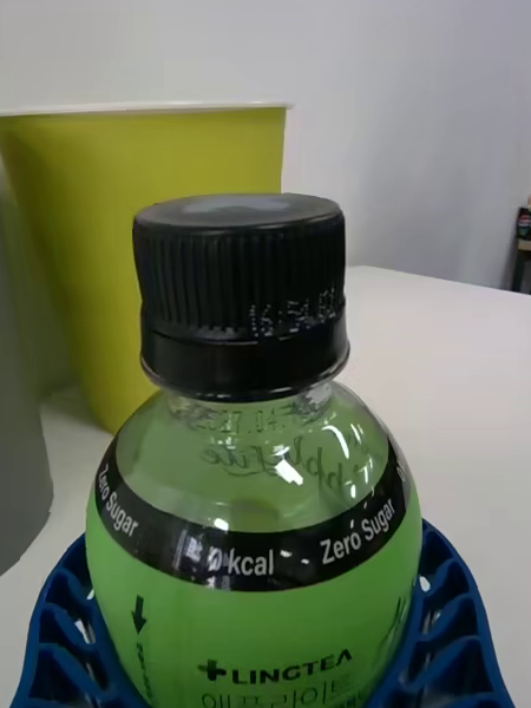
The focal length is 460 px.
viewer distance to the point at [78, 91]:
38.3 cm
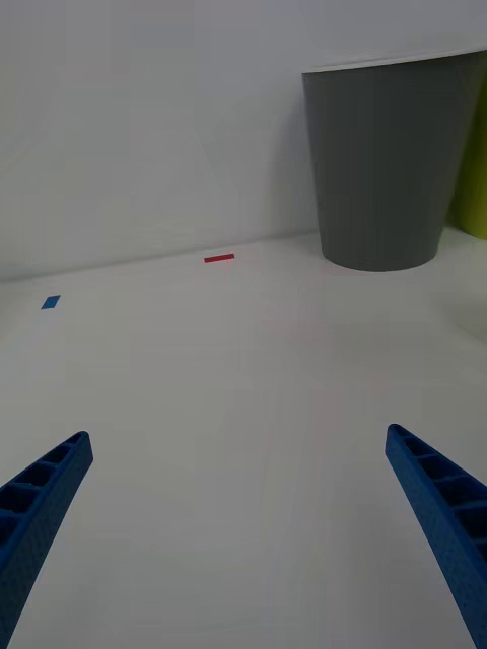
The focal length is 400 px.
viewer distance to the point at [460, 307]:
42.0 cm
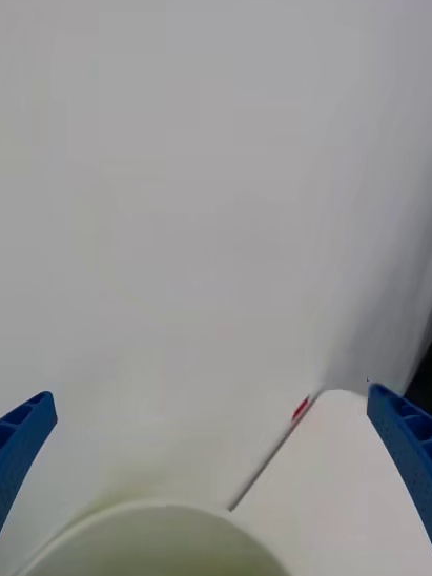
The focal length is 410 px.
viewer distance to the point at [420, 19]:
44.1 cm
